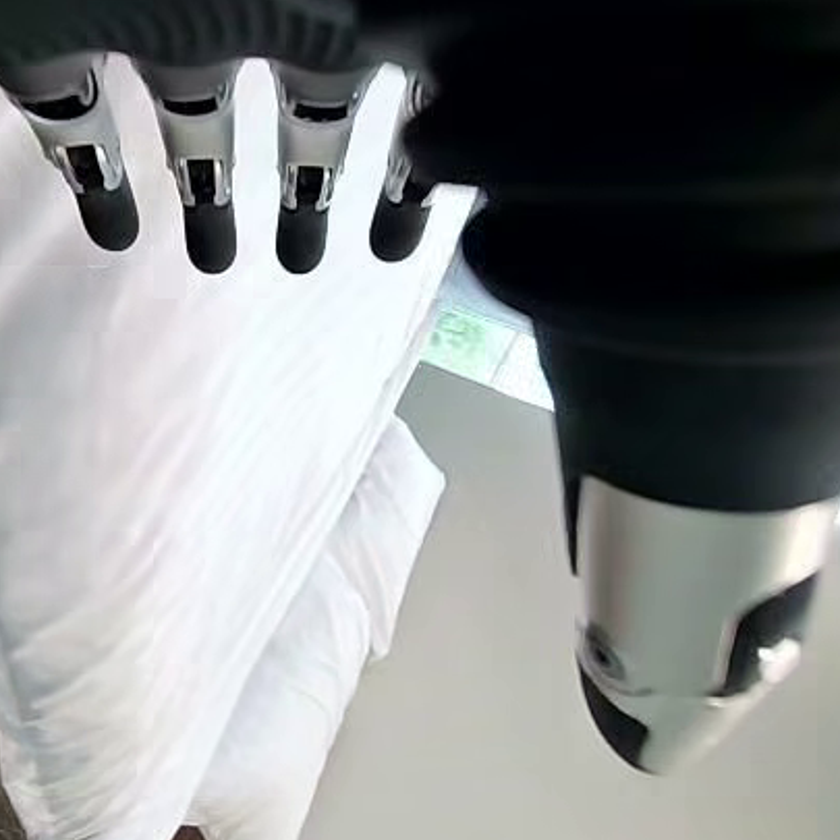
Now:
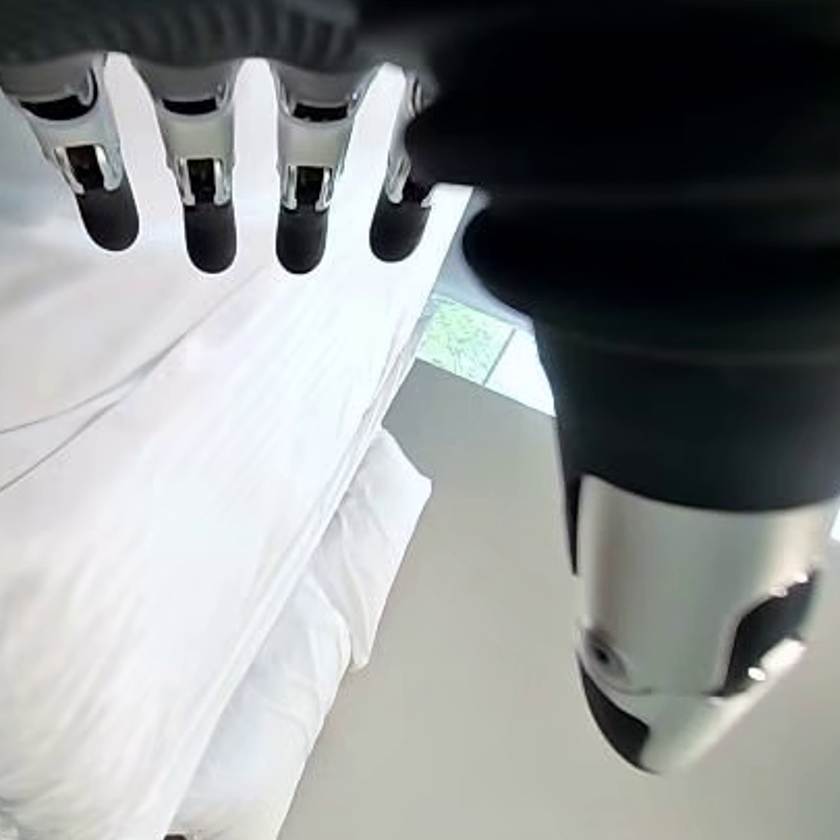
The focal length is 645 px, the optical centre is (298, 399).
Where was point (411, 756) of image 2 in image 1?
[439, 752]
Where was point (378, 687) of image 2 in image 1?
[399, 680]
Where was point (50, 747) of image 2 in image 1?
[108, 586]
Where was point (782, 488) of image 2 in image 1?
on the gripper
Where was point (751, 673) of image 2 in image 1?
on the gripper
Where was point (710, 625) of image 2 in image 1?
on the gripper
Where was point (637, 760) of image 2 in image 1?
on the gripper
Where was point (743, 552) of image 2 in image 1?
on the gripper
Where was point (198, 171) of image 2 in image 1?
on the gripper
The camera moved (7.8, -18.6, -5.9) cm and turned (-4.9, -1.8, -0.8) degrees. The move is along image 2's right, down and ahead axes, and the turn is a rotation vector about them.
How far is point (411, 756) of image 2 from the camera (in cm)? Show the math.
Match in image 1: (439, 752)
Lens distortion: small
With the camera's turn undone = (439, 752) rotated by (4.9, 1.8, 0.8) degrees = (450, 688)
Parallax in y = 688 − 756 = -68 px
Pixels from centre = 688 − 399 = 289 px
Depth = (focal length × move down − pixels from centre × move ahead) / parallax = (645 × (-18.6) − 289 × (-5.9)) / (-68) = (-11997 − (-1705.1)) / (-68) = -10291.9 / (-68) = 151.4 cm
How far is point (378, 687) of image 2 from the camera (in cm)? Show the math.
Match in image 1: (399, 680)
Lens distortion: small
With the camera's turn undone = (399, 680) rotated by (4.9, 1.8, 0.8) degrees = (413, 619)
Parallax in y = 619 − 687 = -68 px
Pixels from centre = 619 − 399 = 220 px
Depth = (focal length × move down − pixels from centre × move ahead) / parallax = (645 × (-18.6) − 220 × (-5.9)) / (-68) = (-11997 − (-1298)) / (-68) = -10699 / (-68) = 157.3 cm
